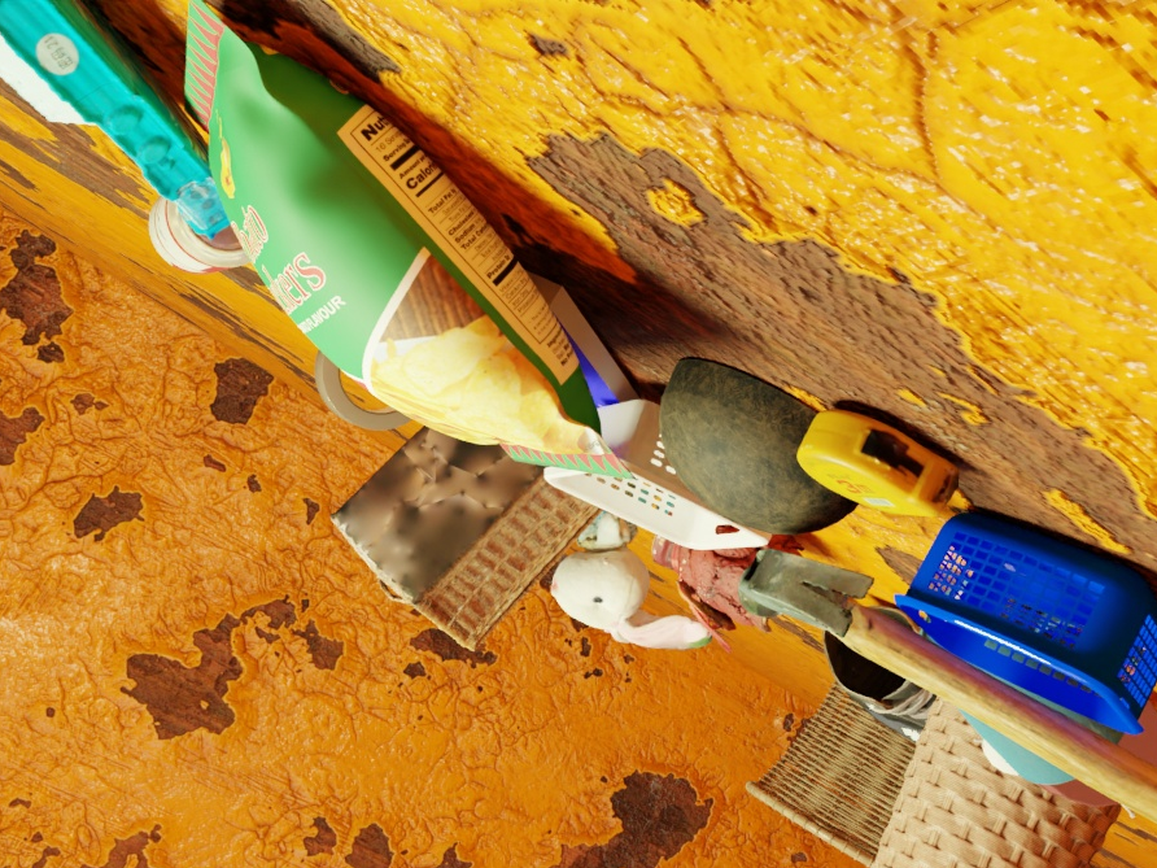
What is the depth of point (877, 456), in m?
0.523
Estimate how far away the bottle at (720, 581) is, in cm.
89.8
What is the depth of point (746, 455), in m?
0.593
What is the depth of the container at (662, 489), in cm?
72.4
